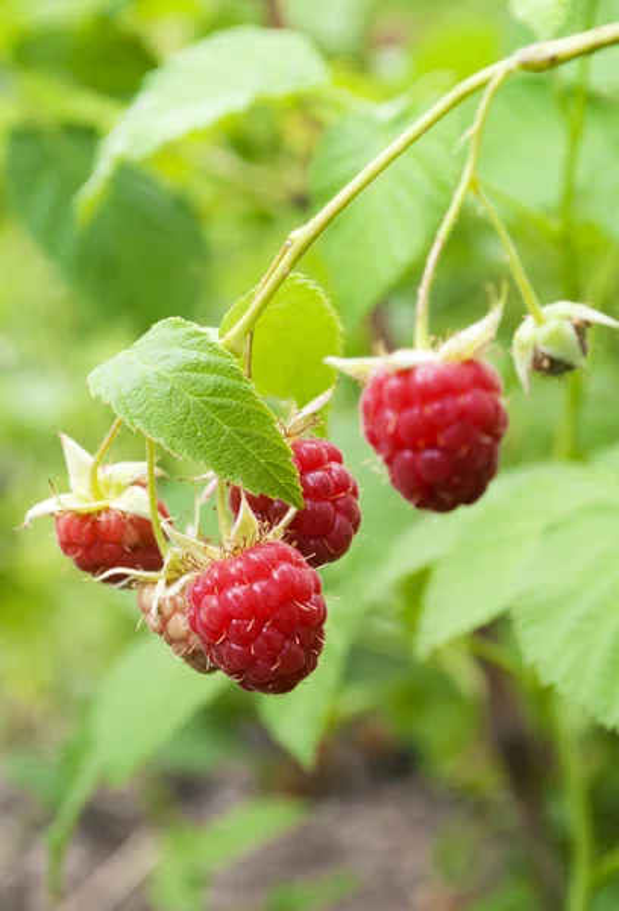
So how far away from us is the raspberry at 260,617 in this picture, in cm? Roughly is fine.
About 23 cm.

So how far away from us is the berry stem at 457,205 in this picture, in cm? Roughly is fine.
About 23 cm.

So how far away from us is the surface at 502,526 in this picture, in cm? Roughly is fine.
About 34 cm.

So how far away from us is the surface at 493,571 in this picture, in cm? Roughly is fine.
About 33 cm.

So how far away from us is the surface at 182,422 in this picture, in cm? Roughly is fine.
About 22 cm.

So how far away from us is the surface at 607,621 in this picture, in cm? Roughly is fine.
About 30 cm.

